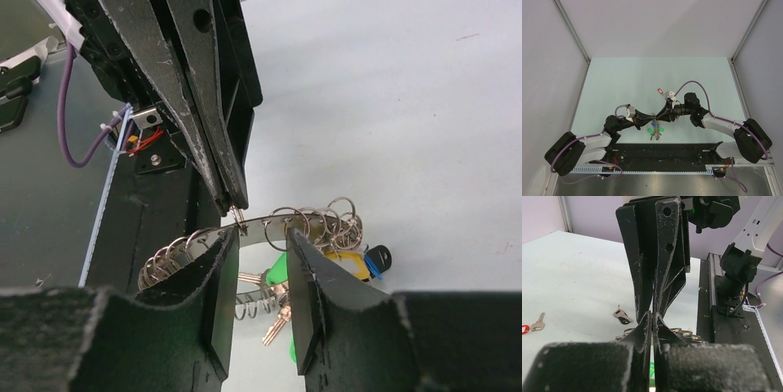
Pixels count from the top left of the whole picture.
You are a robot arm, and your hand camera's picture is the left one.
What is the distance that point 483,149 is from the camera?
1.005 ft

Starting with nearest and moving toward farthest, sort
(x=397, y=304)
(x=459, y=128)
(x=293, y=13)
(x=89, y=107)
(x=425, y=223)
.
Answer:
(x=397, y=304)
(x=425, y=223)
(x=459, y=128)
(x=293, y=13)
(x=89, y=107)

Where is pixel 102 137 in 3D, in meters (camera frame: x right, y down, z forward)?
(-0.244, -0.092, 0.475)

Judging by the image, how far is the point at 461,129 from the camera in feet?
1.061

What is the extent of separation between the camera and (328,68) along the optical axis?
422mm

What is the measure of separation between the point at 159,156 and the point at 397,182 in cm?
29.0

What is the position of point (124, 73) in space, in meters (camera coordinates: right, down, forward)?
(-0.150, -0.133, 0.339)

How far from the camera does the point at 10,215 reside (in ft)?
1.507

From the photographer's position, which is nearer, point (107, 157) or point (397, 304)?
point (397, 304)

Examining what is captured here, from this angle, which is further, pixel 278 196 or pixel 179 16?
pixel 278 196

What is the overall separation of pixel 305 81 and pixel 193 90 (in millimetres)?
316

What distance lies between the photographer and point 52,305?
0.110ft

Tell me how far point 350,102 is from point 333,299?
0.354 meters

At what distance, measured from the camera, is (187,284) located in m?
0.082

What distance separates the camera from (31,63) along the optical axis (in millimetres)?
665

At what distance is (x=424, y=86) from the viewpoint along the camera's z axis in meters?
0.363

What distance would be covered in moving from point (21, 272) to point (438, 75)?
561mm
